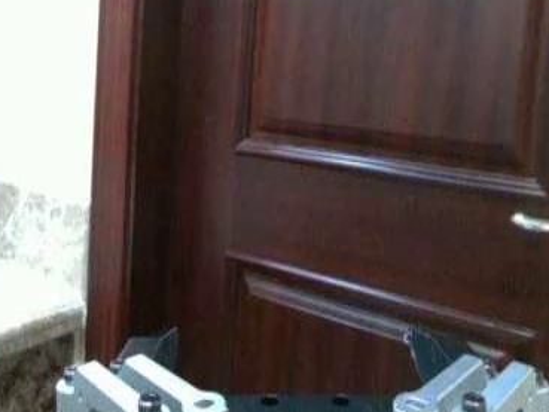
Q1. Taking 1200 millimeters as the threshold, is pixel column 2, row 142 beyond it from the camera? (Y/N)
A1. N.

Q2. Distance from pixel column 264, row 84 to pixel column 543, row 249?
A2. 429 millimeters.

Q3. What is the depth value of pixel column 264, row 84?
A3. 772 millimeters.

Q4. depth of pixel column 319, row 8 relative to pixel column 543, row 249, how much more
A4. 118 millimeters.

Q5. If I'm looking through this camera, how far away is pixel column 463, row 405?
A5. 144 millimeters.

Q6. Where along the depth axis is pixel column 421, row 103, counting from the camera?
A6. 665 millimeters.

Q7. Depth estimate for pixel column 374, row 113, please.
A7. 696 millimeters.

